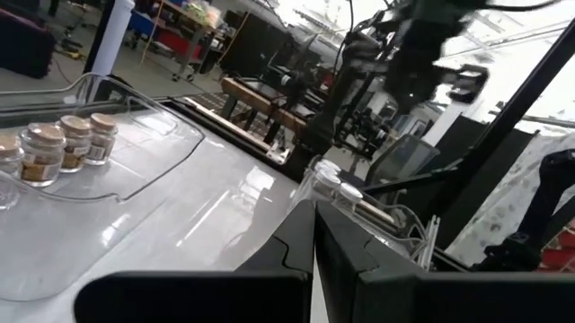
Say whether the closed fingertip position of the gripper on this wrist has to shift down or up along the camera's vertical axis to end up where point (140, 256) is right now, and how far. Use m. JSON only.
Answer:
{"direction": "down", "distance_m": 0.078}

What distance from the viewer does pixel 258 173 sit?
667 mm

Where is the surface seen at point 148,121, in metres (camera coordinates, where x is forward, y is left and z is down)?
(0.609, 0.296, -0.090)

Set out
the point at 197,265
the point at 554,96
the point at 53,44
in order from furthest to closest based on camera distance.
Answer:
the point at 554,96 → the point at 53,44 → the point at 197,265

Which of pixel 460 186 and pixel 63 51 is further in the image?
pixel 63 51

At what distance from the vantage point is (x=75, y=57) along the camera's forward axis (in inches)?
126.98

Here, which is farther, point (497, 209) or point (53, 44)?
point (497, 209)

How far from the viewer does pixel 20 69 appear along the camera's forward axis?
7.773 ft

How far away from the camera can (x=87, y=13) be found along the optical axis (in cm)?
409.7

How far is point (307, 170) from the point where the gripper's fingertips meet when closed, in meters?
0.465

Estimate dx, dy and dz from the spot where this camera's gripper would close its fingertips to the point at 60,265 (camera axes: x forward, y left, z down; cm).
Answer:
(14.5, 21.2, 7.0)

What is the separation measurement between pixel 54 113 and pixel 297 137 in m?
0.484

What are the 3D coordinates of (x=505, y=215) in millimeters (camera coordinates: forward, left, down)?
(2750, -2062, 494)

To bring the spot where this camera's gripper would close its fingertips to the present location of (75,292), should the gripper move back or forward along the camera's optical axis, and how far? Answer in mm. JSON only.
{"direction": "forward", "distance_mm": 131}

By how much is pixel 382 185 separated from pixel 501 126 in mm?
311

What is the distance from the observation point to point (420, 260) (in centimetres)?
68.1

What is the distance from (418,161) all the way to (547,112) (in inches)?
94.03

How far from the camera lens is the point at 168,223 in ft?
1.214

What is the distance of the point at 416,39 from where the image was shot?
381mm

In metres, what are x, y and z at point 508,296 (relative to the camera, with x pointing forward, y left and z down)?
(0.035, -0.027, 0.016)

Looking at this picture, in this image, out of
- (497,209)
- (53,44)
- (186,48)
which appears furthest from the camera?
(186,48)

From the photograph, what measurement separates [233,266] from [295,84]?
163.6cm

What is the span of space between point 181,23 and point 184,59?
0.521m

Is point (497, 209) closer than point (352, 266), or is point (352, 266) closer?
point (352, 266)

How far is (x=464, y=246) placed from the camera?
9.792 ft

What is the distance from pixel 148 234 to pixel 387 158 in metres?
2.871

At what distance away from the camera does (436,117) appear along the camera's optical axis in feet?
12.755
